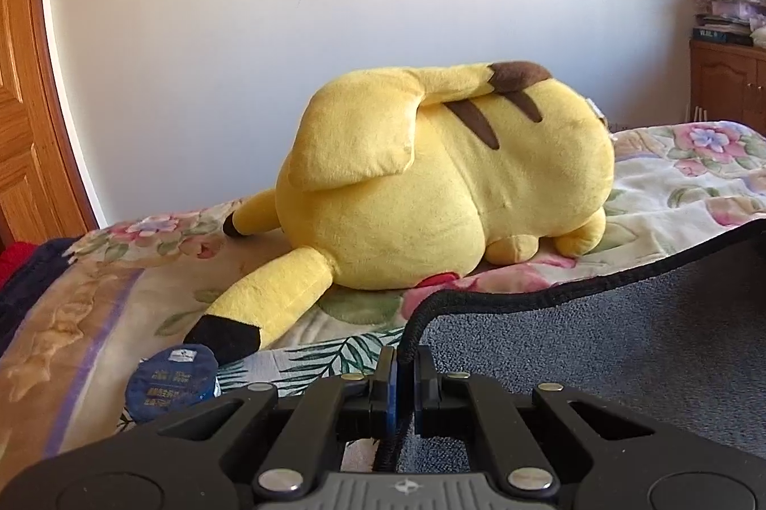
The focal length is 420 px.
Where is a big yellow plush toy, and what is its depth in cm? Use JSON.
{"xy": [439, 183], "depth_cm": 40.5}
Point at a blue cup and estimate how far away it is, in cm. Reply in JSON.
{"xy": [172, 382], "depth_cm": 22.6}
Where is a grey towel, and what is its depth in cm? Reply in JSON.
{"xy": [632, 353], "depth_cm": 18.3}
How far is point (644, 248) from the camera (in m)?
0.447
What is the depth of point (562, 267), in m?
0.444
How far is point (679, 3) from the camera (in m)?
1.219
